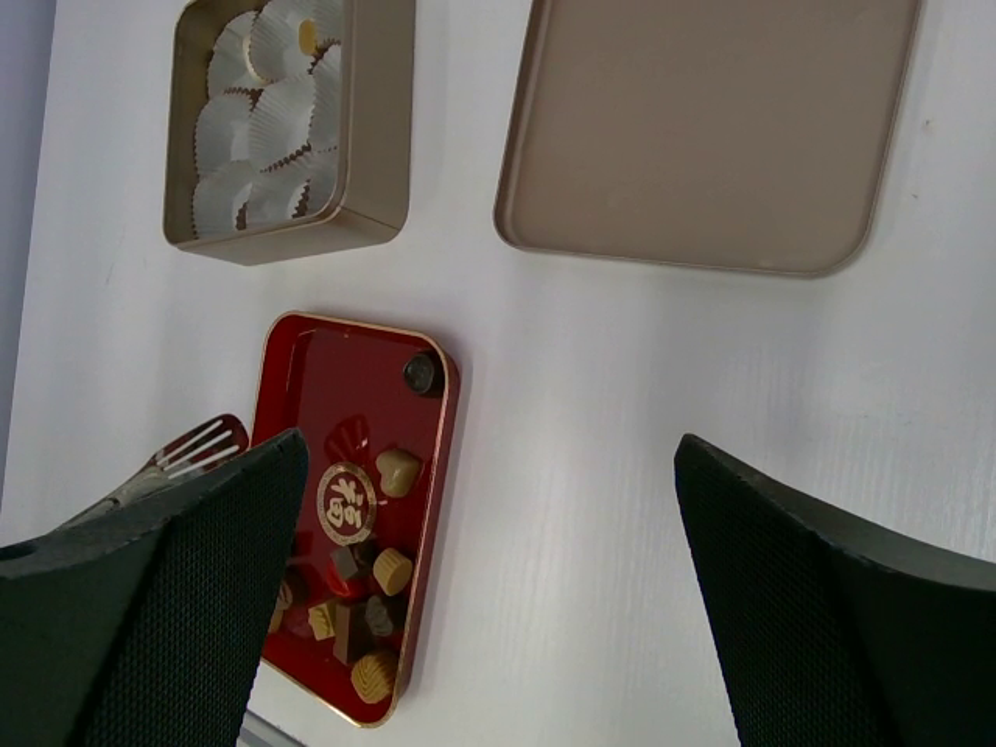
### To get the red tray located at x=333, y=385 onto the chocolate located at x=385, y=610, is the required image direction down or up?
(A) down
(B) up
A

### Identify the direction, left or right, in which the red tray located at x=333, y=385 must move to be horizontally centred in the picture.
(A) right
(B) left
A

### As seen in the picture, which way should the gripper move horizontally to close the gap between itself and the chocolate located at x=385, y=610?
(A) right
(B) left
B

